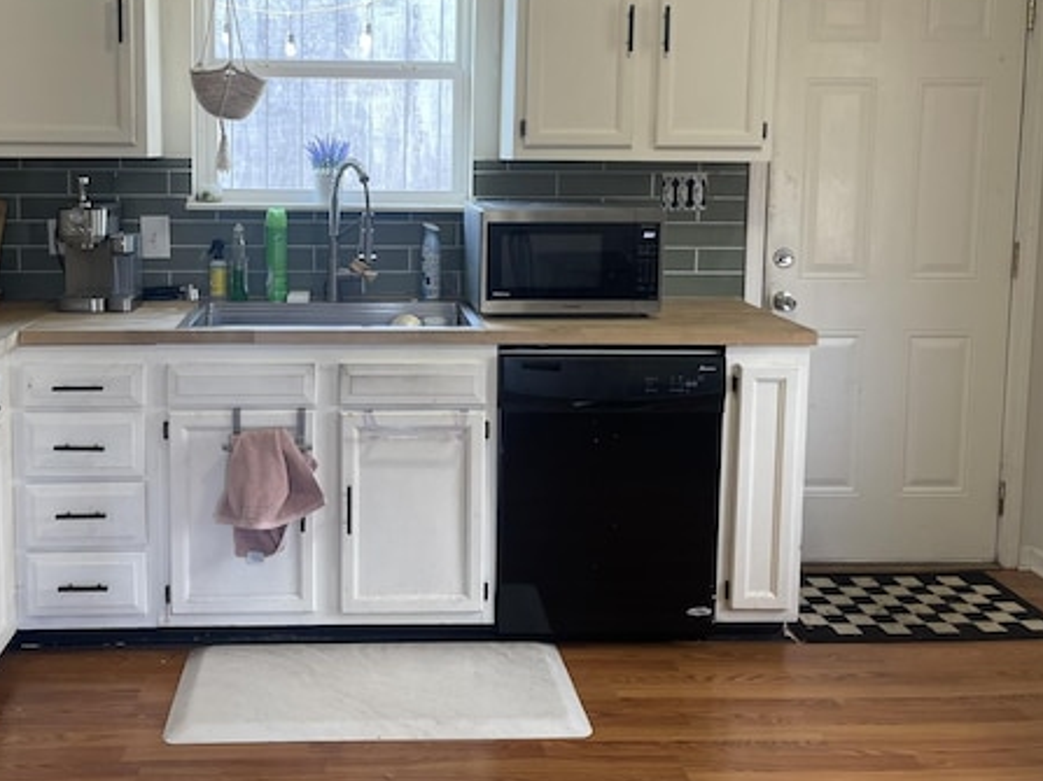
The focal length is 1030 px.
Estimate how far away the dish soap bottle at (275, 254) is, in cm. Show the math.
Opposite edges: (276, 207), (277, 302)
Real span ≈ 29.7 cm
Span in pixels = √((277 - 276)² + (302 - 207)²) = 95 px
Depth = focal length × real span / span in pixels = 1030 × 29.7 / 95 = 322.0 cm
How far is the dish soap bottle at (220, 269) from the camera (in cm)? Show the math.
Opposite edges: (218, 239), (218, 300)
Real span ≈ 19.1 cm
Span in pixels = 300 - 239 = 61 px
Depth = focal length × real span / span in pixels = 1030 × 19.1 / 61 = 322.5 cm
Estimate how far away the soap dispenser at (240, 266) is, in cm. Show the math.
Opposite edges: (239, 223), (239, 300)
Real span ≈ 24.3 cm
Span in pixels = 300 - 223 = 77 px
Depth = focal length × real span / span in pixels = 1030 × 24.3 / 77 = 325.1 cm
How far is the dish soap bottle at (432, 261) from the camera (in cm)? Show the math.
Opposite edges: (431, 222), (430, 300)
Real span ≈ 24.6 cm
Span in pixels = √((431 - 430)² + (300 - 222)²) = 78 px
Depth = focal length × real span / span in pixels = 1030 × 24.6 / 78 = 324.8 cm
